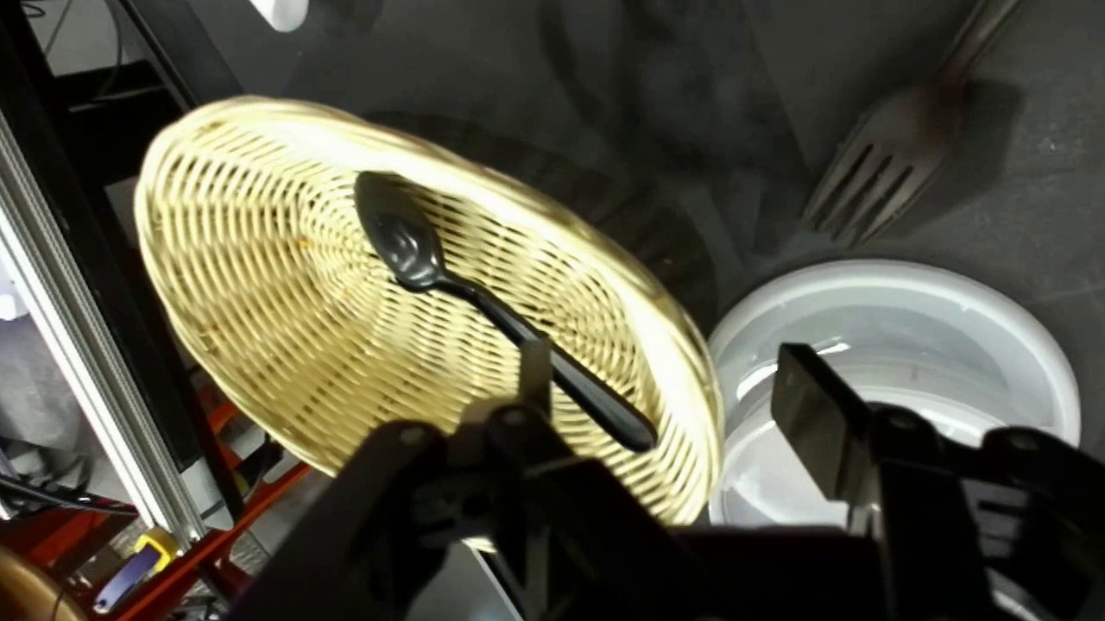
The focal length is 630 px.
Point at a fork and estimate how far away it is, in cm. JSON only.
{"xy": [897, 154], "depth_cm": 17.8}
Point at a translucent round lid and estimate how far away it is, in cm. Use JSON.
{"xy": [1019, 345], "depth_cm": 19.4}
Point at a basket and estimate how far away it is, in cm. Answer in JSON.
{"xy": [259, 284], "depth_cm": 28.5}
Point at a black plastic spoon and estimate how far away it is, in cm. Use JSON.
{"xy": [509, 320], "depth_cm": 23.8}
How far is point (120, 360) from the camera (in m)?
0.44
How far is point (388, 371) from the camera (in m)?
0.30
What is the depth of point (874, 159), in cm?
18.3
